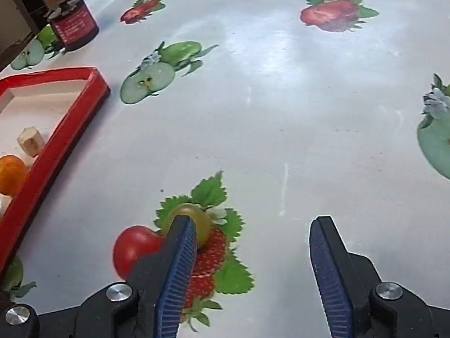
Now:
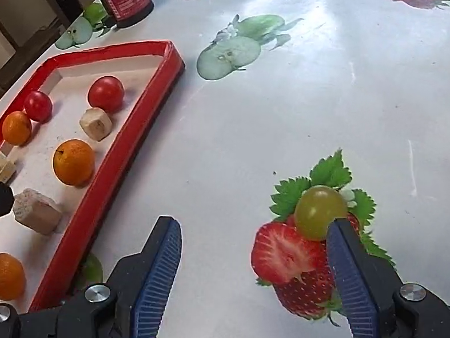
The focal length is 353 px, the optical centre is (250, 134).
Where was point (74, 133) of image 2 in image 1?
[14, 149]
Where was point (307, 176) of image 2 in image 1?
[189, 194]
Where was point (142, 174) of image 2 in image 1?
[62, 187]
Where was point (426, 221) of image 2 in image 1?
[290, 241]
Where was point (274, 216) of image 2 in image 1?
[156, 229]
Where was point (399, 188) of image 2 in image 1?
[269, 208]
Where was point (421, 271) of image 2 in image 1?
[278, 288]
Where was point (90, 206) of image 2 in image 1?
[14, 214]
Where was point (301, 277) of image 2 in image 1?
hidden
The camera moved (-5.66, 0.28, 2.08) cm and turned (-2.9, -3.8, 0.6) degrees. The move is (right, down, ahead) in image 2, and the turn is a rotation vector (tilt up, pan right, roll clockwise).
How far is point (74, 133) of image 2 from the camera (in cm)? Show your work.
In image 1: (14, 149)
Lens distortion: too large to triangulate
Depth by eye ~ 29.8 cm
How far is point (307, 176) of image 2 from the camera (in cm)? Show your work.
In image 1: (189, 194)
Lens distortion: small
Without the rotation = (189, 194) rotated by (2.9, 3.8, -0.6) degrees = (214, 176)
Disparity in x = 214 - 307 = -93 px
Pixels from centre = 214 - 250 = -36 px
Depth = (focal length * move right - pixels from centre * move ahead) / disparity = (353 * (-5.66) - (-36) * 2.08) / (-93) = (-1997.98 - (-74.88)) / (-93) = -1923.1 / (-93) = 20.7 cm
